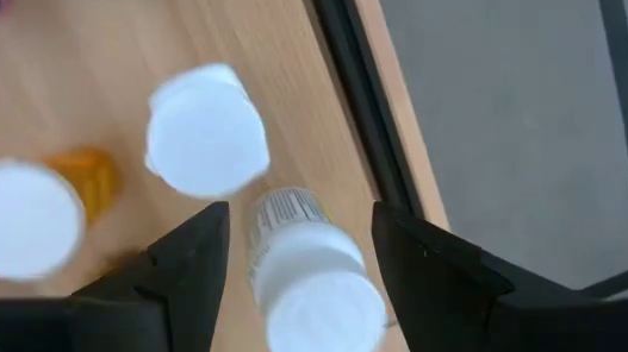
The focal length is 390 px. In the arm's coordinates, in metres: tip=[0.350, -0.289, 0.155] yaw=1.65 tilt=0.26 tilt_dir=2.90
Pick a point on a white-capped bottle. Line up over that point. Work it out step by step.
White-capped bottle: pixel (314, 280)
Spot straight below the gripper: (273, 160)
Offset right in the image: about 0.006 m
Offset up in the image: about -0.028 m
Image right, in the arm's axes = (cos(yaw), sin(yaw)) = (cos(1.65), sin(1.65)) = (-0.079, 0.997)
Image up, in the arm's axes = (-sin(yaw), cos(yaw)) = (-0.997, -0.079)
Move = offset right * image right + offset up * image up = 0.006 * (-0.079, 0.997) + (-0.028) * (-0.997, -0.079) = (0.027, 0.008) m
Goal = tip + move = (0.350, -0.289) + (0.027, 0.008) = (0.377, -0.281) m
Distance to move = sqrt(0.027^2 + 0.008^2) = 0.028 m
Lined up before the move (within 0.02 m)? 0.028 >= 0.02, so no
